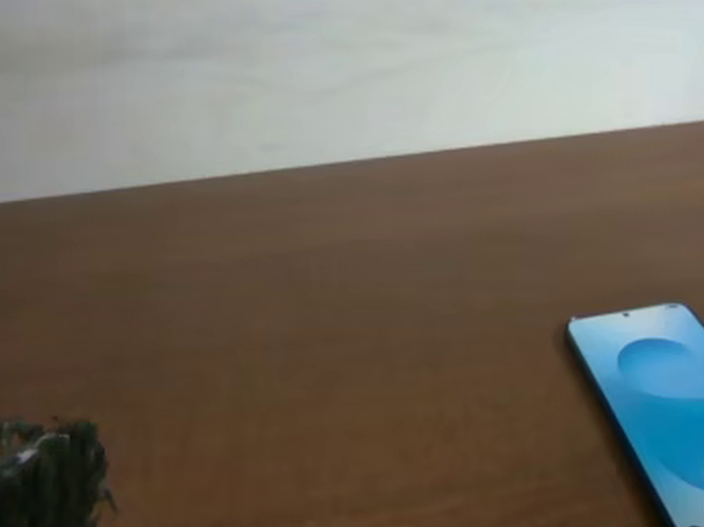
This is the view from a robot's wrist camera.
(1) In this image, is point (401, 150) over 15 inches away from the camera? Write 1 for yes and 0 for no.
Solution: 1
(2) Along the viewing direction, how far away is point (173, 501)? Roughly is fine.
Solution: 13 inches.
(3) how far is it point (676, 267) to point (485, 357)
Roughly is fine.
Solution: 6 inches.
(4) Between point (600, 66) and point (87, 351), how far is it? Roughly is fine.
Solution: 19 inches.
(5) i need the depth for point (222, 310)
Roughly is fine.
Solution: 18 inches.
